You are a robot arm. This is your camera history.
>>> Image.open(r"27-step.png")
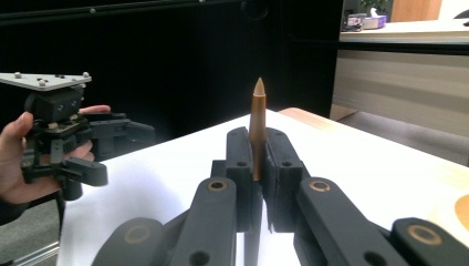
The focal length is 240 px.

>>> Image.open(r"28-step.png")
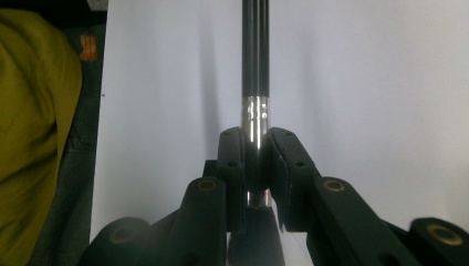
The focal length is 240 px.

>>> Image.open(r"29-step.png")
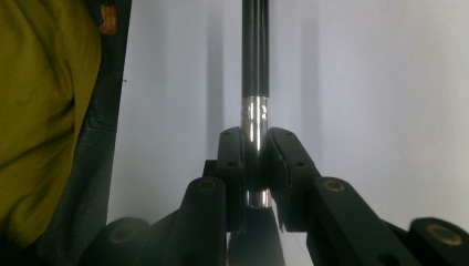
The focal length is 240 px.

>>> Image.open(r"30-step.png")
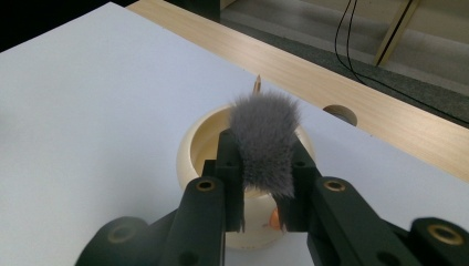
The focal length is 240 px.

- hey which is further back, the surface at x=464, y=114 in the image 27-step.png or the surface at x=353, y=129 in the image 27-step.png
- the surface at x=464, y=114 in the image 27-step.png
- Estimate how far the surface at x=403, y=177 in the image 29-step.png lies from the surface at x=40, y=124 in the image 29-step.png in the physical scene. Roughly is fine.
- 1 ft
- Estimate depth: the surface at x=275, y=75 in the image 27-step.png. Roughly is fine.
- 5 ft
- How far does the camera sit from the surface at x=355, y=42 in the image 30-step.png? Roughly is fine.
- 5 ft
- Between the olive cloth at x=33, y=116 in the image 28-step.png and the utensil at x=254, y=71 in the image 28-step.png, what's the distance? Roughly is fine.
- 1 ft
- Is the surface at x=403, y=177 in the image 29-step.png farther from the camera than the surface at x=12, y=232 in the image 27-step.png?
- nope
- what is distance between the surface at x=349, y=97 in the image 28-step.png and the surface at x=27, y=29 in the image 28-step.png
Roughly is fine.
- 1 ft
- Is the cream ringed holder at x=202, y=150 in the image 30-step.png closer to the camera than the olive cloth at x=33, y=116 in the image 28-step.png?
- yep
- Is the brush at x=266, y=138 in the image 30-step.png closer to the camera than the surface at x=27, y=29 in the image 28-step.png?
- yep
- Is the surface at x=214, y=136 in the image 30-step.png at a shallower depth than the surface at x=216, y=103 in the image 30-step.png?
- yep
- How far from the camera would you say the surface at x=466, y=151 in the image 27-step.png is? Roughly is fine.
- 5 ft
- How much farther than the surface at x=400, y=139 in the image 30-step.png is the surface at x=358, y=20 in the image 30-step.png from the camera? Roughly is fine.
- 4 ft
